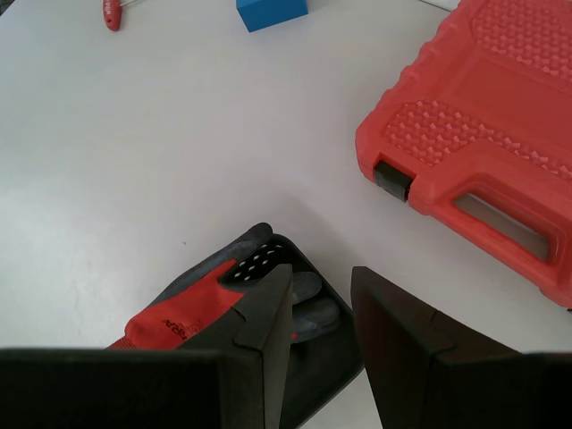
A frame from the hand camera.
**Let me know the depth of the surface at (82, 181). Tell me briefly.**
The camera is 443 mm from the surface at (82, 181).

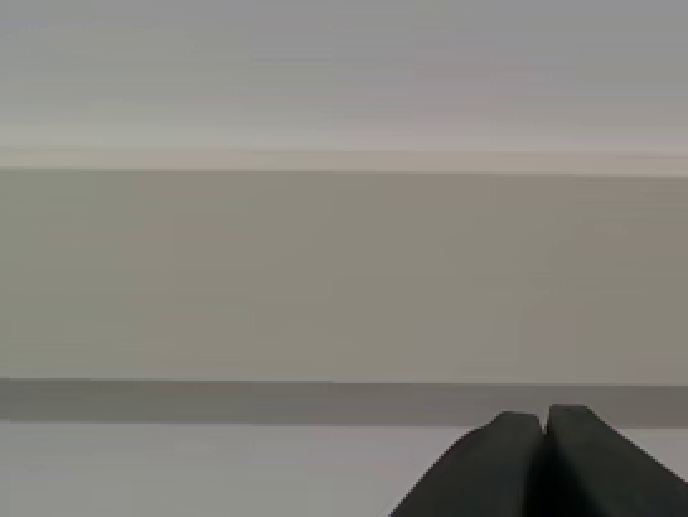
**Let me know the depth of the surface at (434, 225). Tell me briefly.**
The camera is 431 mm from the surface at (434, 225).

